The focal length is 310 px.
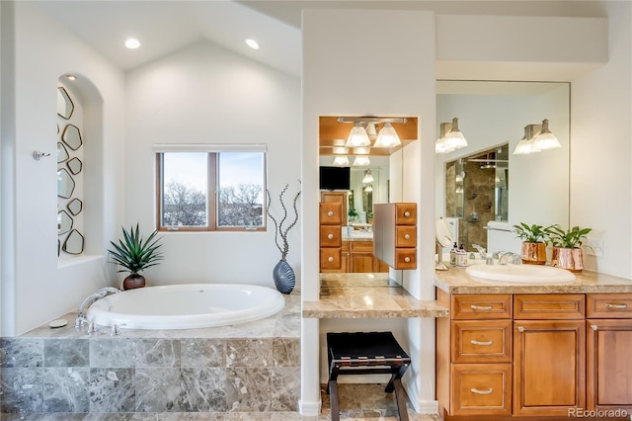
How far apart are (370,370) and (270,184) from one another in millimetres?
2111

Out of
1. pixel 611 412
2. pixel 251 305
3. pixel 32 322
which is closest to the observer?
pixel 611 412

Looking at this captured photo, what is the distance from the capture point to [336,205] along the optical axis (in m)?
2.04

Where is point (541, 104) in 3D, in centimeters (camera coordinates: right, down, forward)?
(180, -85, 249)

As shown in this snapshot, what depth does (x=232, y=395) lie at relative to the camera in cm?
209

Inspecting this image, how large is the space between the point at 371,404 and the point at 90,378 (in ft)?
6.25

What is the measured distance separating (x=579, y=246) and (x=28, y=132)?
13.5ft

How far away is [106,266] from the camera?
3.15 meters

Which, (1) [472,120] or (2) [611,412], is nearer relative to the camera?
(2) [611,412]

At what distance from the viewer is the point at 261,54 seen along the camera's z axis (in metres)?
3.15

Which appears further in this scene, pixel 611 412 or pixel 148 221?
pixel 148 221

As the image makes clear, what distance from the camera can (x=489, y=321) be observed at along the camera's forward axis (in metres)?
1.83

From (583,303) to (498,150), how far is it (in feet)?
4.14

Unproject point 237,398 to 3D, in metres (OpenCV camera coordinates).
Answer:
(-0.53, 1.26, 2.09)

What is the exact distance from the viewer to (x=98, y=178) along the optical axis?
3100 mm

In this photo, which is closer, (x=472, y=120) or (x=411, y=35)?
(x=411, y=35)

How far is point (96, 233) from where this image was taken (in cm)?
310

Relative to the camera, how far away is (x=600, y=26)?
2146 mm

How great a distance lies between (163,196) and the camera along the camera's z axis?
11.6ft

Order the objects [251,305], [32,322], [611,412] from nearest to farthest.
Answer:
[611,412] < [32,322] < [251,305]

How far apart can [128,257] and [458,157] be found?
321 centimetres

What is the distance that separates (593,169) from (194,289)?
3.56 meters

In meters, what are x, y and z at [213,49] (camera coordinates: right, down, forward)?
(-1.11, -1.74, 3.38)
